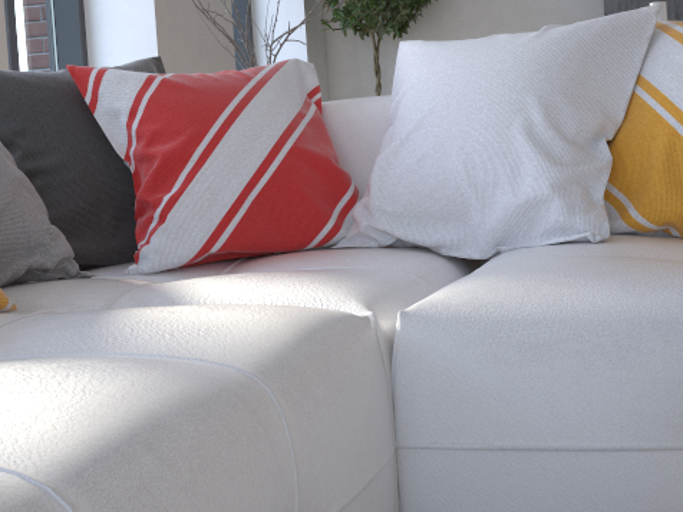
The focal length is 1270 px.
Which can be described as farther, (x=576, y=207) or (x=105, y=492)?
(x=576, y=207)

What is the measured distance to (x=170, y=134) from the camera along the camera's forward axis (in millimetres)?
2285

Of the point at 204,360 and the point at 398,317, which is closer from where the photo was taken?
the point at 204,360

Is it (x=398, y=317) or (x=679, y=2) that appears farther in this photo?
(x=679, y=2)

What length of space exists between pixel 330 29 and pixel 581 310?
22.2 feet

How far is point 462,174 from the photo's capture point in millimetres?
2205

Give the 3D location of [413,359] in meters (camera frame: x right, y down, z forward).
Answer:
(0.09, 0.13, 1.62)

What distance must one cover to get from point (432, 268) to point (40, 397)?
1200 mm

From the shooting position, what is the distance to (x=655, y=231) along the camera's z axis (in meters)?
2.16

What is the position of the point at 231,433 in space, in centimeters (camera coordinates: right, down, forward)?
(-9, 15, 109)

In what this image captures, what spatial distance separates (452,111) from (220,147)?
16.5 inches

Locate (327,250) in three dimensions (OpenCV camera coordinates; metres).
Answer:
(-0.03, -0.01, 2.31)

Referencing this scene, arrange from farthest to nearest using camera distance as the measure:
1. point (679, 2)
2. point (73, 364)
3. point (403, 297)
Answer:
point (679, 2)
point (403, 297)
point (73, 364)

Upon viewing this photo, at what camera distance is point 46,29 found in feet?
18.1

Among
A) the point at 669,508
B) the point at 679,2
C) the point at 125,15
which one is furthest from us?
the point at 679,2

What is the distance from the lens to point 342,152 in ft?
8.37

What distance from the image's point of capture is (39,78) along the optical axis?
242 cm

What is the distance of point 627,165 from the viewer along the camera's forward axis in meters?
2.17

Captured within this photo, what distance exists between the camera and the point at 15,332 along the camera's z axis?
144 centimetres

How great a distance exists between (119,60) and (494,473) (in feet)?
14.2

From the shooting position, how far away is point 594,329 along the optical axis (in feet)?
5.13

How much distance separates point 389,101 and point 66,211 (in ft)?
2.29

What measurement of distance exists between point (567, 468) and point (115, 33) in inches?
173
